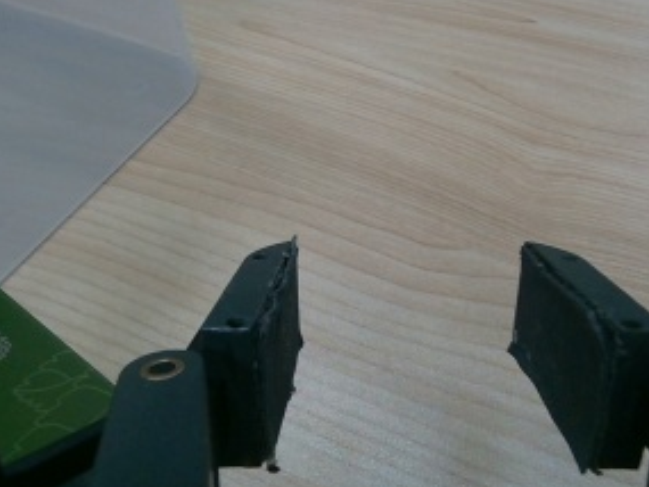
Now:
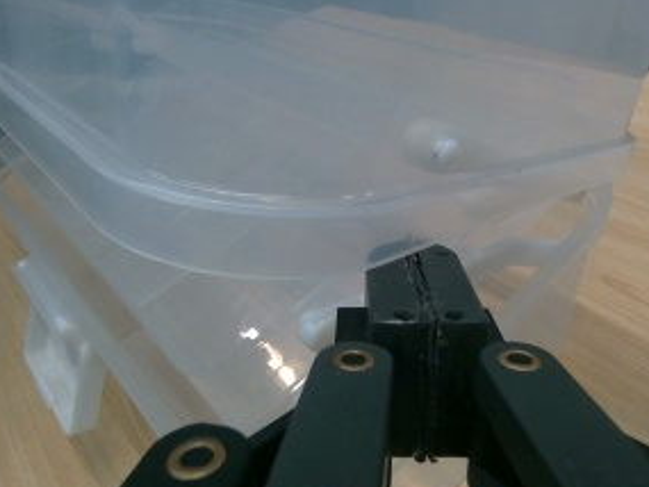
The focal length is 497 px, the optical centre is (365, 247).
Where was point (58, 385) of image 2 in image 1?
out of view
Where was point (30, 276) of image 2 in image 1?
out of view
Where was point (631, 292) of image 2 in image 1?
[266, 30]
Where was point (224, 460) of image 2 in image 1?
on the gripper
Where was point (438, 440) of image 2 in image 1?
on the gripper
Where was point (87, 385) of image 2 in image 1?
out of view
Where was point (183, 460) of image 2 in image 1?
on the gripper
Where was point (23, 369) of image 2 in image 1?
out of view
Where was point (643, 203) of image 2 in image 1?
out of view
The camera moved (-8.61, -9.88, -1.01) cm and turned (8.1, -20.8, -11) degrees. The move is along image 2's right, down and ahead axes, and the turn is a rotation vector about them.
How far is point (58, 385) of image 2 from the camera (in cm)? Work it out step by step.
In image 1: out of view, so can't triangulate
Depth ≈ 22.3 cm
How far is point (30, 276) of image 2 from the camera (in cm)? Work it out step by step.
In image 1: out of view, so can't triangulate
Depth ≈ 21.9 cm
